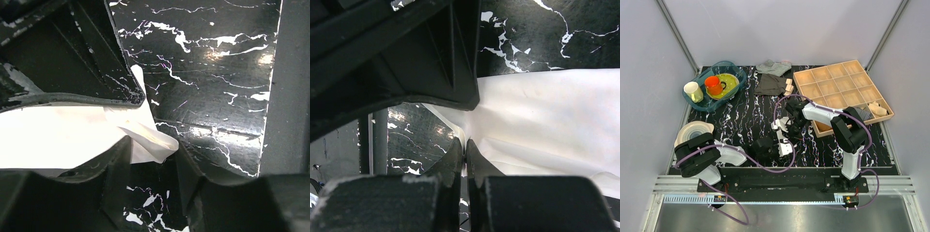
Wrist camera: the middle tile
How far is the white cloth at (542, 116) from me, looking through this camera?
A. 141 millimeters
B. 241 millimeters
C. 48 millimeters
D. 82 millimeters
A.
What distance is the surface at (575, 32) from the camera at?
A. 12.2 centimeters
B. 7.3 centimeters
A.
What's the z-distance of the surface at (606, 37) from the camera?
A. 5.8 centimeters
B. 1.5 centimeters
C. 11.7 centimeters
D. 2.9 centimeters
C.
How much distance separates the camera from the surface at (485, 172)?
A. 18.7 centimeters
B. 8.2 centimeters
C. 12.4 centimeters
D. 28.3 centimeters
B.
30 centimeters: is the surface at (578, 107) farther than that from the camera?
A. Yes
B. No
B.
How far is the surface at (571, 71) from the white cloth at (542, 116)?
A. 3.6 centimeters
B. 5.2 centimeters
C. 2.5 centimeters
A.
